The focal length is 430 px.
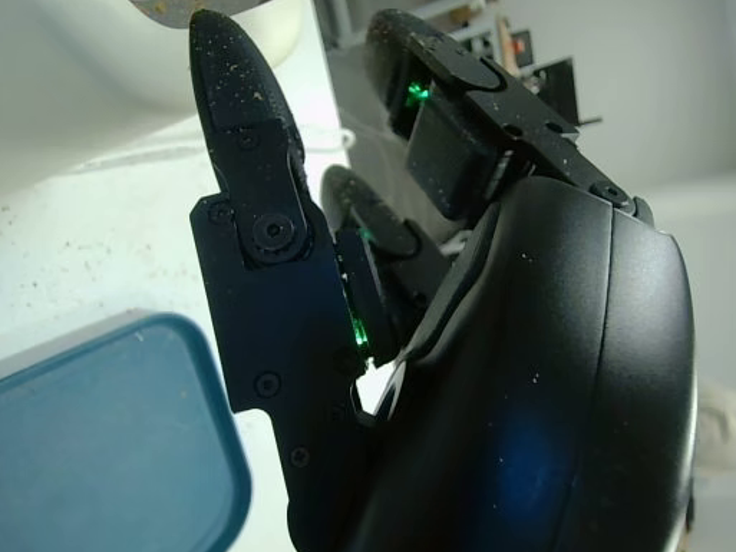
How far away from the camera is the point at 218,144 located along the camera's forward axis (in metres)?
0.075

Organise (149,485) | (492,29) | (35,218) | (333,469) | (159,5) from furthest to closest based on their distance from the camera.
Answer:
(492,29) → (149,485) → (35,218) → (159,5) → (333,469)

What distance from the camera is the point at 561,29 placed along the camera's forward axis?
3.061m

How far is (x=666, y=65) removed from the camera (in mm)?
2989

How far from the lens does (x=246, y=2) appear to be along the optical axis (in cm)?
14.4

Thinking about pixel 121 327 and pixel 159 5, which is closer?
pixel 159 5

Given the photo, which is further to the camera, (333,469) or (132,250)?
(132,250)

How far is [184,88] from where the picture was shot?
115 mm

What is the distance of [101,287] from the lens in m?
0.250

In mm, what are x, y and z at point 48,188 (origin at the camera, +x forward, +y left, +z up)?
(230, 167, 46)

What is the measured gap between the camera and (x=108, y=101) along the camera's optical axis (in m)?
0.109

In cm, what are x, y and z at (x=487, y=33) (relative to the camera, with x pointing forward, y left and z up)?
(243.6, -68.2, 138.8)

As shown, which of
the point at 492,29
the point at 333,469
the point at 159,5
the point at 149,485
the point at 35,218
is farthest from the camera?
the point at 492,29

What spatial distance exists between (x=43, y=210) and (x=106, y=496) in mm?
157

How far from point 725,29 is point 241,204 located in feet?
13.458

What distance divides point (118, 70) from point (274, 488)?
353mm

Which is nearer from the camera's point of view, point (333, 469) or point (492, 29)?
point (333, 469)

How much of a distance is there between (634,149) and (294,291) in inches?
152.45

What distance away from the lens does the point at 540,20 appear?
3.073m

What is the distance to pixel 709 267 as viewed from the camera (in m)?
2.534

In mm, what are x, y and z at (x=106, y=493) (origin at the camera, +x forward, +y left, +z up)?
(239, 142, -119)

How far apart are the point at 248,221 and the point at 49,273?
0.690 ft

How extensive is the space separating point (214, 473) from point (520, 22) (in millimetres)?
3650
